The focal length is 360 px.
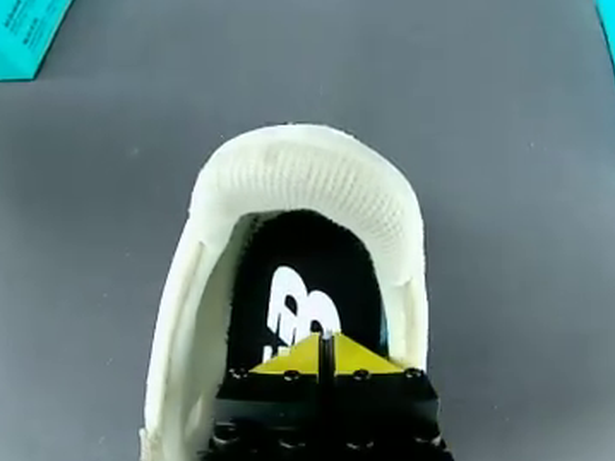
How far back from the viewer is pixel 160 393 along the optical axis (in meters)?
0.09

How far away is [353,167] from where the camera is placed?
89 mm

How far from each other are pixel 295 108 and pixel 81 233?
13.3cm

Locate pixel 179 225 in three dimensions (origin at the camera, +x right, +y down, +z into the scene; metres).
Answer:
(-0.063, -0.002, 0.169)

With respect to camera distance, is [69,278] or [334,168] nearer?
[334,168]

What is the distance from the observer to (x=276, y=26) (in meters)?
0.18

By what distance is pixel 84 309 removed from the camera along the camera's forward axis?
0.536 ft

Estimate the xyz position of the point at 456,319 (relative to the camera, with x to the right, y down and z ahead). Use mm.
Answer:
(76, 47, 171)

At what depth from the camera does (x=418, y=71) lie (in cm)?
18.2

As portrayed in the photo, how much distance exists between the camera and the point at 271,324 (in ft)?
0.41

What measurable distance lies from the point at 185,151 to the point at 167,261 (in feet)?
0.18

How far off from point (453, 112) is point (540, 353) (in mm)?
151

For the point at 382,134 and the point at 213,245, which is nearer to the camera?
the point at 213,245

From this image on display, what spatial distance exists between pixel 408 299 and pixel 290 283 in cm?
4.3

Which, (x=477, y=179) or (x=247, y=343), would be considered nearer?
(x=247, y=343)

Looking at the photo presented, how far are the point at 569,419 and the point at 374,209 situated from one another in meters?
0.22

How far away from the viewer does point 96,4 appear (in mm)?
178

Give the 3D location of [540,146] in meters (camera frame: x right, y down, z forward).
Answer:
(0.142, -0.049, 0.182)

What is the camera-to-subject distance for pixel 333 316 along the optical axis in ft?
0.39

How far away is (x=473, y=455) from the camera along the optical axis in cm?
16.5

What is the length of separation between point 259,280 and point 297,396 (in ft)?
0.18

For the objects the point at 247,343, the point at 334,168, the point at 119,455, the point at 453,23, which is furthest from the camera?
the point at 453,23

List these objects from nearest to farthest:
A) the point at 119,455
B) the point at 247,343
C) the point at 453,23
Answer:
the point at 247,343, the point at 119,455, the point at 453,23
